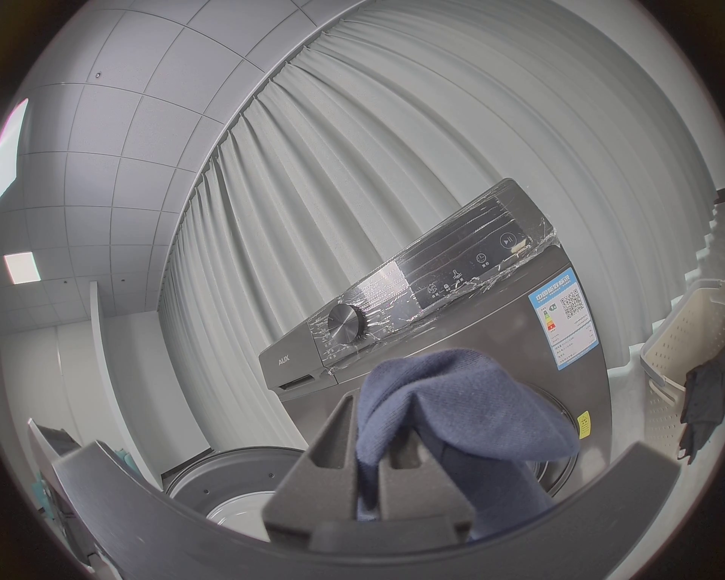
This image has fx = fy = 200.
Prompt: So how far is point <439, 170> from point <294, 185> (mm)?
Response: Somewhere around 778 mm.

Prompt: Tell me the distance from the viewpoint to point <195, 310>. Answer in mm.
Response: The depth is 1719 mm.

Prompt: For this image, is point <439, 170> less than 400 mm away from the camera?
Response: no

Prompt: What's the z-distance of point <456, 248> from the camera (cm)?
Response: Roughly 21.9 cm from the viewpoint.

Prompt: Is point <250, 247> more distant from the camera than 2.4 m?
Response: no

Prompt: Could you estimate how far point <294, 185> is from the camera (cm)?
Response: The depth is 101.0 cm.

